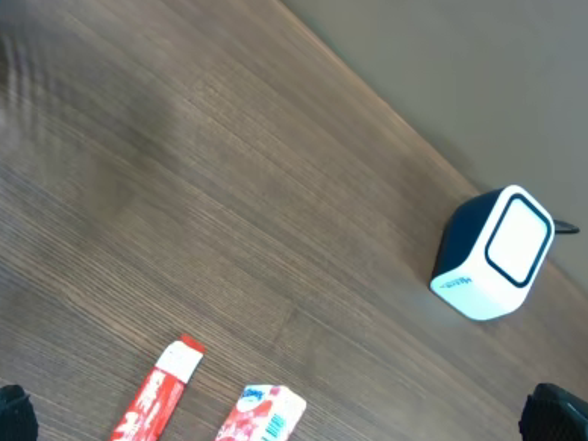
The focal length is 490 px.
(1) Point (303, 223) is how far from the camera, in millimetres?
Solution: I'd estimate 459mm.
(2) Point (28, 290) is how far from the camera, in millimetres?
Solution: I'd estimate 316mm.
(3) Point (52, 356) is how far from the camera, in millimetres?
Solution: I'd estimate 313mm.
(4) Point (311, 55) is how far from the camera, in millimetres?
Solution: I'd estimate 531mm.
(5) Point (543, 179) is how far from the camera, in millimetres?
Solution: I'd estimate 580mm.
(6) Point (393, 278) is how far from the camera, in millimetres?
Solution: I'd estimate 502mm.
